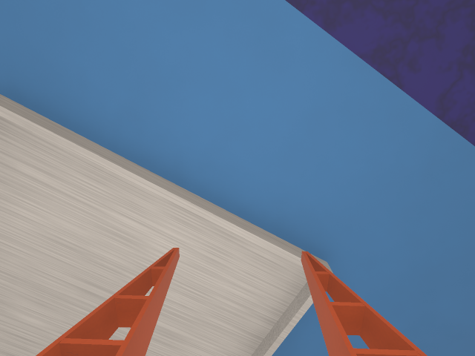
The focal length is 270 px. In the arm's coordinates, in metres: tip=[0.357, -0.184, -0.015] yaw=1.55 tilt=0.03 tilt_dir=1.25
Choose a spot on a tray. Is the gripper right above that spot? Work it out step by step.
Tray: at (116, 235)
Where the gripper would land: (238, 210)
Error right in the image ~ -0.089 m
Error up in the image ~ -0.021 m
Image right, in the arm's axes = (cos(yaw), sin(yaw)) = (cos(1.55), sin(1.55)) = (0.021, 1.000)
Image up, in the arm's axes = (-sin(yaw), cos(yaw)) = (-1.000, 0.021)
Move = error right * image right + error up * image up = -0.089 * (0.021, 1.000) + (-0.021) * (-1.000, 0.021) = (0.019, -0.089) m
New position = tip + move = (0.357, -0.184) + (0.019, -0.089) = (0.376, -0.273) m
Distance to move = sqrt(0.019**2 + (-0.089)**2) = 0.091 m
Lined up (within 0.02 m)? 0.091 >= 0.02, so no
